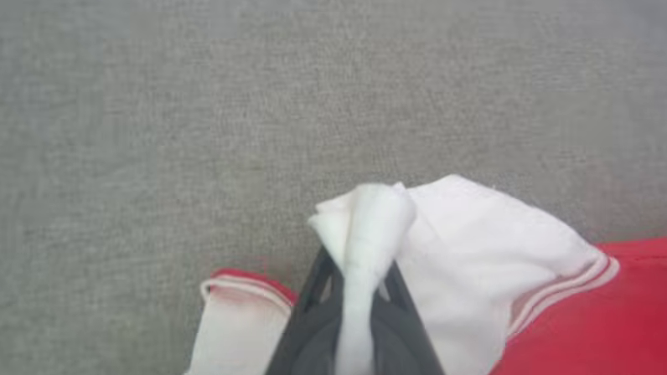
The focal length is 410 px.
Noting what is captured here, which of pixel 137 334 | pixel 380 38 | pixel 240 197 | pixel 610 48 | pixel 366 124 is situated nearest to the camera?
pixel 137 334

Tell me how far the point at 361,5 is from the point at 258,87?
9.7cm

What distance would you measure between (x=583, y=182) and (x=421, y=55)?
0.12 meters

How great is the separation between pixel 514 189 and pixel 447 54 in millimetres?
97

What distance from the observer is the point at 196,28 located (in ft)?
0.79

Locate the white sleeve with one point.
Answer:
(372,224)

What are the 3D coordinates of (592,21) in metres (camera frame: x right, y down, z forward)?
(0.198, -0.129, 0.306)

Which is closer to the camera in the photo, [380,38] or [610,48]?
[380,38]

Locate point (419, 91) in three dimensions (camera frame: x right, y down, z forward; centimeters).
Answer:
(5.0, -5.6, 24.0)

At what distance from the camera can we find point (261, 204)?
0.638 feet

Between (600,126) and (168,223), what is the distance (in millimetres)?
258

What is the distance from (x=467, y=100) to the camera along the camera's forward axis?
24.3 cm

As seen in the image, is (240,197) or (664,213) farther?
(664,213)

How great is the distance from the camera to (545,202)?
218 millimetres

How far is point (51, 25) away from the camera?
0.23 meters

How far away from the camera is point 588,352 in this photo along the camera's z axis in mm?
186

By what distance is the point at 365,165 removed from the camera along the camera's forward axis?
0.693ft

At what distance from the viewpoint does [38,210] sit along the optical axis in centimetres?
18.0
